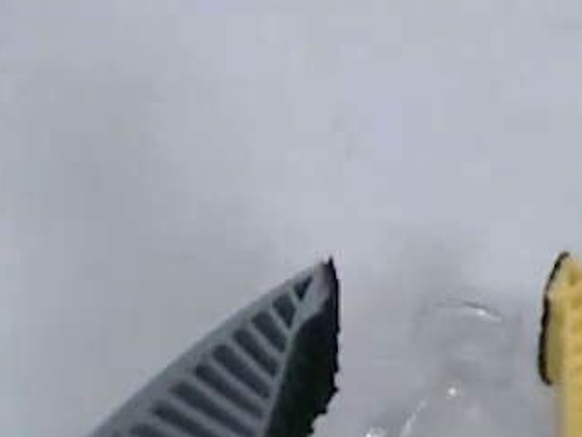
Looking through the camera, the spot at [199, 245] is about 192 millimetres away.
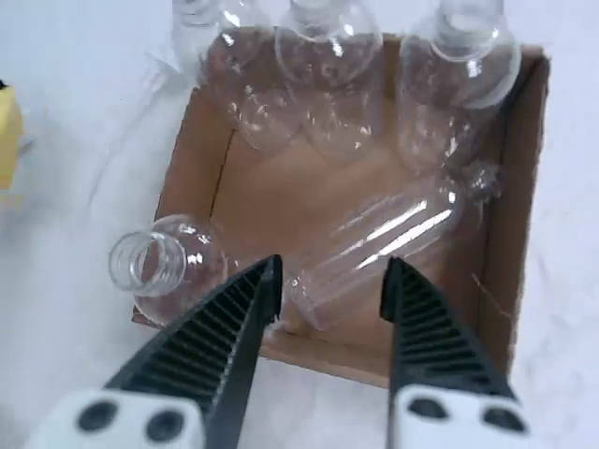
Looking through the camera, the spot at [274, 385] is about 223 millimetres away.
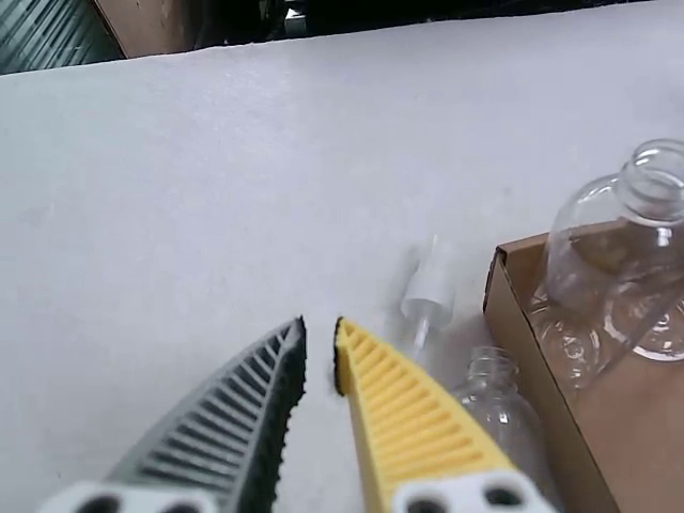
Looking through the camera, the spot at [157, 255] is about 279 millimetres away.
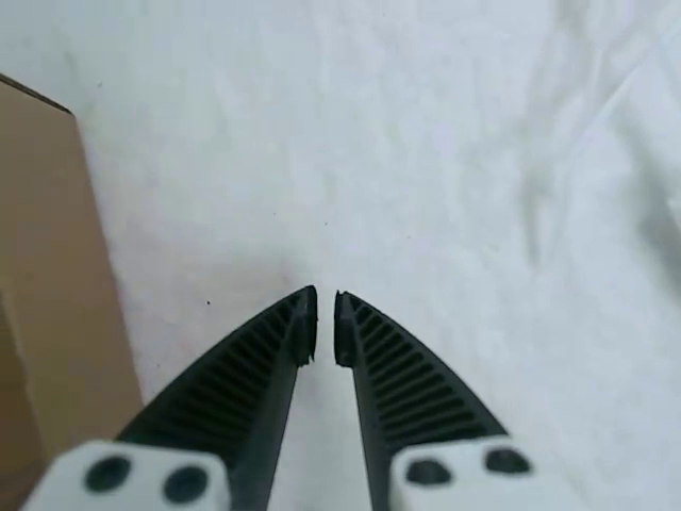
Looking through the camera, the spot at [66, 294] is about 130 millimetres away.
